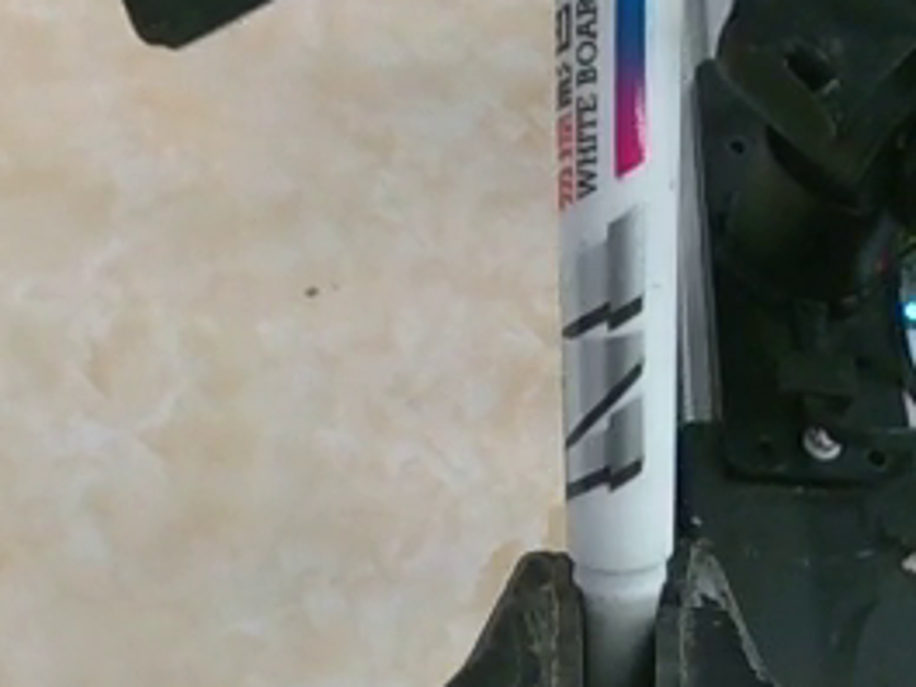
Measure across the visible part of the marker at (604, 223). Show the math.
Real size ≈ 1.0 cm
Opposite edges: (560, 223), (678, 223)
Size in the image = 678 − 560 = 118 px
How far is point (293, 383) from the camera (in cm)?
45.0
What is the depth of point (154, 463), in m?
0.424
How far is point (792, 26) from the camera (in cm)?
40.3
